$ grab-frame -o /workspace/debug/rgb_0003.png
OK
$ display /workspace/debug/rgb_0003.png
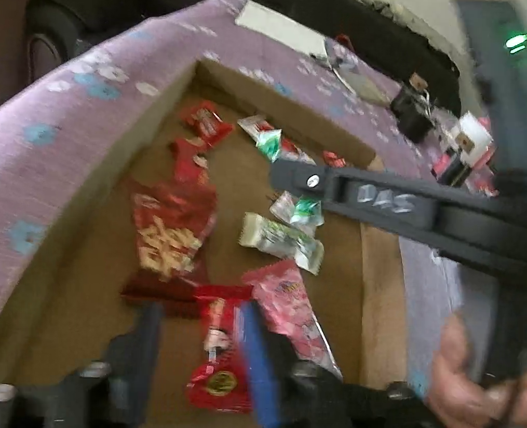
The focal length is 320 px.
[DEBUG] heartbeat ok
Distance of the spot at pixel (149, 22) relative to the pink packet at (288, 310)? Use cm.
roughly 38.9 cm
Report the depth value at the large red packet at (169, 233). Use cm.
roughly 16.1 cm
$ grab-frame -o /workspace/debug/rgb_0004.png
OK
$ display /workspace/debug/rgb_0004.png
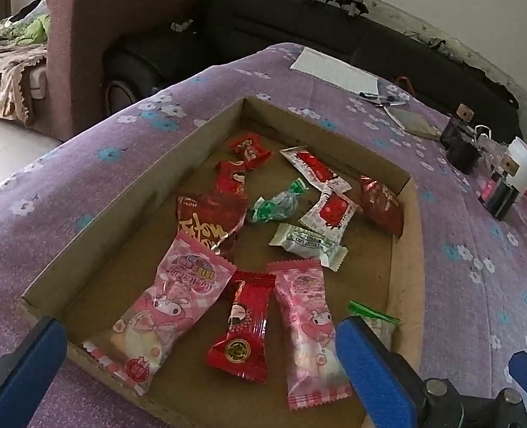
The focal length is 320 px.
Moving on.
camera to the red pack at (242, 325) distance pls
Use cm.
roughly 16.6 cm
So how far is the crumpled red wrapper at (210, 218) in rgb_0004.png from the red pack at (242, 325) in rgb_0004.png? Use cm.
roughly 7.7 cm
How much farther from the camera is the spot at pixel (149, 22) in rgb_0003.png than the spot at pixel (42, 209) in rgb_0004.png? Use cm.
16.0 cm
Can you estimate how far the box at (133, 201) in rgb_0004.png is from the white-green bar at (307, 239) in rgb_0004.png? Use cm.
roughly 12.1 cm
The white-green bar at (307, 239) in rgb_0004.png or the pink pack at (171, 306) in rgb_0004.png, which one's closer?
the pink pack
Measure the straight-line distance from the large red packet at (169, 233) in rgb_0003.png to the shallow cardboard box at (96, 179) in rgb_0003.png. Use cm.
roughly 4.9 cm
